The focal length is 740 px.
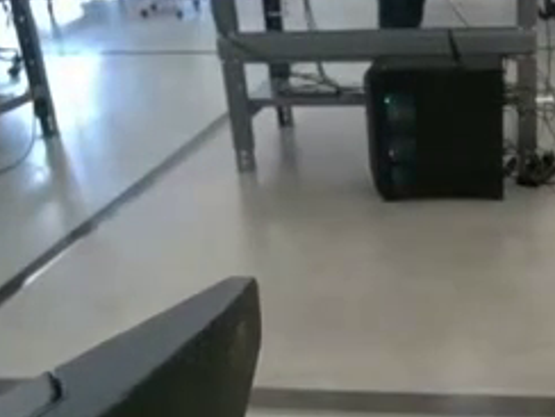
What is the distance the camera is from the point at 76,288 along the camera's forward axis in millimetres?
1823

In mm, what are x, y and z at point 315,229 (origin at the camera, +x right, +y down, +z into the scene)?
(104, 52, 1938)

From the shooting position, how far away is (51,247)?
2.028 meters

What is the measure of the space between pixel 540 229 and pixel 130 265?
994mm

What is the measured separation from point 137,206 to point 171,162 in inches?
13.37

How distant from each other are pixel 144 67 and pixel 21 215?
5.501 ft

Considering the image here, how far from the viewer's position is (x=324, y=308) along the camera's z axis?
5.171 feet

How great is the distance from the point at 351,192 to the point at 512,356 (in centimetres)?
87.9

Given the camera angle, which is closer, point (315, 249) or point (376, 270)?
point (376, 270)

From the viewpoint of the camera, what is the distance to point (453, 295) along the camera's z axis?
155.2 centimetres

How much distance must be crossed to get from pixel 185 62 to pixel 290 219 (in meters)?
2.008

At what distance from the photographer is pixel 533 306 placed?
57.30 inches

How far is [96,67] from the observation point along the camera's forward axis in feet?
12.652

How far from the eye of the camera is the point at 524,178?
2032 millimetres

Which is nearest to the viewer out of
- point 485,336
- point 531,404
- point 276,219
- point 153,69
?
point 531,404

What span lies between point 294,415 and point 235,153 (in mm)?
1284

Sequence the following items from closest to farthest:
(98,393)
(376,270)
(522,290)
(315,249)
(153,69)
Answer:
(98,393) → (522,290) → (376,270) → (315,249) → (153,69)

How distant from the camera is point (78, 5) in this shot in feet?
16.782

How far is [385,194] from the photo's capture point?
207.3 centimetres

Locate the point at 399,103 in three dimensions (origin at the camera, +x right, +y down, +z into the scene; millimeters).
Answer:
(326, -280, 1959)

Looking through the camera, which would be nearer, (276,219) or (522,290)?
(522,290)

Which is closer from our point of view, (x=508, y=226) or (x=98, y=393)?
(x=98, y=393)

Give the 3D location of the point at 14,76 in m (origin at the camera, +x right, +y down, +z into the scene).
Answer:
(-1.086, -0.568, 3.475)
